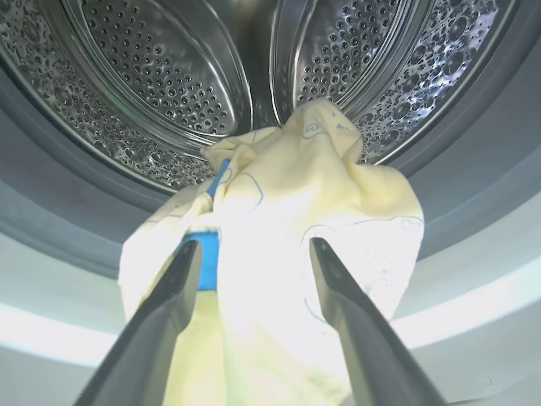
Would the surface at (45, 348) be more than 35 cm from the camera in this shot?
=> no
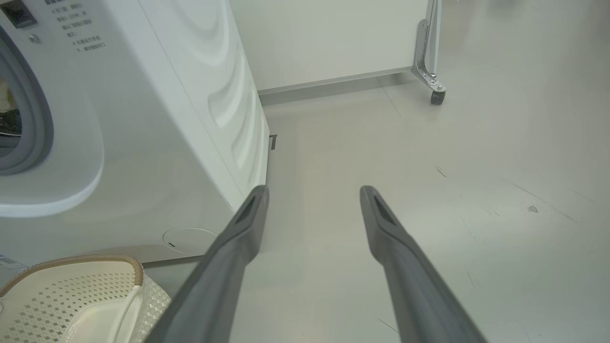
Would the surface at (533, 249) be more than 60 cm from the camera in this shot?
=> no
